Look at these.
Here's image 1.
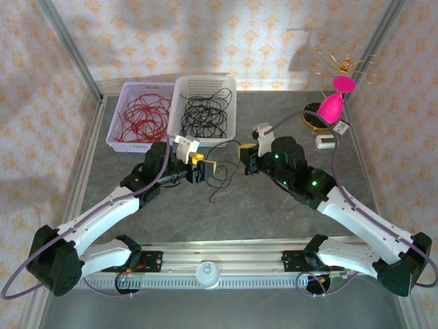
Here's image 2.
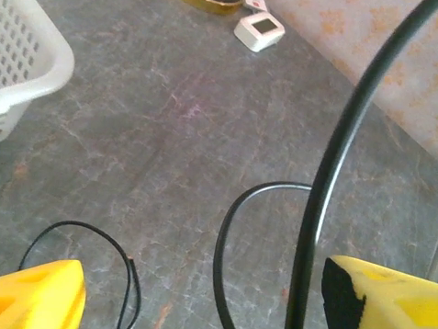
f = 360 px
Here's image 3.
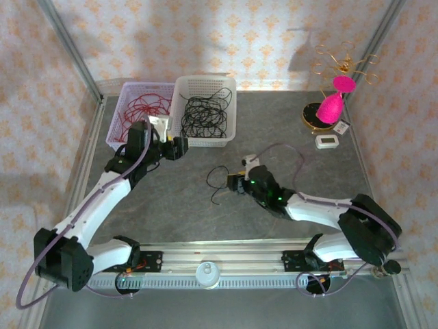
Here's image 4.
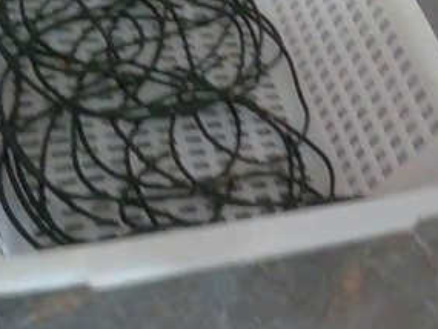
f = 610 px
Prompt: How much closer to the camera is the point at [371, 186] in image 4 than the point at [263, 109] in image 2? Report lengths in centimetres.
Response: 14.4

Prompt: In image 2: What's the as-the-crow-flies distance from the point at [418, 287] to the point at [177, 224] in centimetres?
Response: 27.7

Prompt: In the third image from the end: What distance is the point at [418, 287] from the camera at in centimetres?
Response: 7.6

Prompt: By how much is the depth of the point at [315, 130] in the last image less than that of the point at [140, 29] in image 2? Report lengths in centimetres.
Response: 7.4

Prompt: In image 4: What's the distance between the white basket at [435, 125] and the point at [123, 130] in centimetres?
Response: 18.0

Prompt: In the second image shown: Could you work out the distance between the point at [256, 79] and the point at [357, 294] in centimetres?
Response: 47.9

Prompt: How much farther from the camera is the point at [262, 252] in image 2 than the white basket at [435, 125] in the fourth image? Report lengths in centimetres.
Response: 5.5

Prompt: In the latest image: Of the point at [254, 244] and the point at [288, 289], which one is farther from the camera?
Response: point at [288, 289]

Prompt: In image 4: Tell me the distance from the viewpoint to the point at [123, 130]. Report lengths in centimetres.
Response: 36.9

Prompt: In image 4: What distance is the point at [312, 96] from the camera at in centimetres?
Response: 40.3

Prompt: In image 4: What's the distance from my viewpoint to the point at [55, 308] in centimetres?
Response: 31.2

